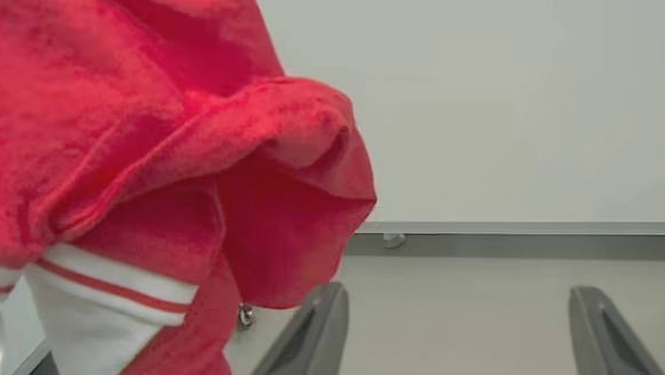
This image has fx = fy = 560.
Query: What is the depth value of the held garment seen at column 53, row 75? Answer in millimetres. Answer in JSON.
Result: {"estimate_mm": 167}
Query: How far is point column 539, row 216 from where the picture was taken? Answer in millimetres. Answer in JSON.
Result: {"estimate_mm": 695}
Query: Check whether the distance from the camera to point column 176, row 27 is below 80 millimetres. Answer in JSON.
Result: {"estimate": false}
